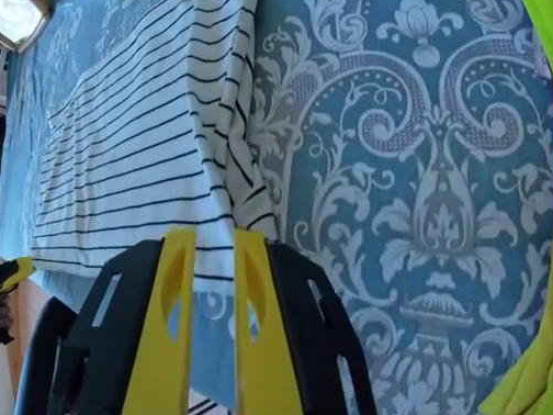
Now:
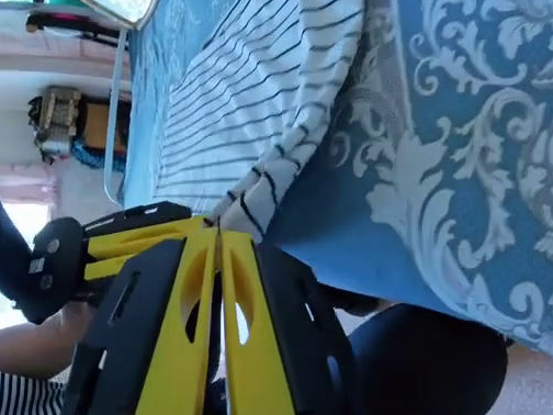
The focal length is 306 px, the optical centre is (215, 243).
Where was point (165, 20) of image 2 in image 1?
[47, 54]
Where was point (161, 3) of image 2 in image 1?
[47, 32]
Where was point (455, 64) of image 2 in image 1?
[333, 270]
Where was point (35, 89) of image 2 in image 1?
out of view
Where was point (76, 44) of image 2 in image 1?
out of view
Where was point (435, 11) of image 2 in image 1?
[326, 203]
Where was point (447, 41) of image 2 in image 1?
[330, 242]
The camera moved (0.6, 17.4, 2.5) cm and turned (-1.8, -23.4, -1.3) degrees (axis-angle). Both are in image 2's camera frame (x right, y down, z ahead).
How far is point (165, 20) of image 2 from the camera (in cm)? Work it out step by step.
Match in image 1: (47, 54)
Lens distortion: too large to triangulate
Depth ≈ 116.9 cm
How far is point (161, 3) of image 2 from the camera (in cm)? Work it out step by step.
Match in image 1: (47, 32)
Lens distortion: too large to triangulate
Depth ≈ 125.3 cm
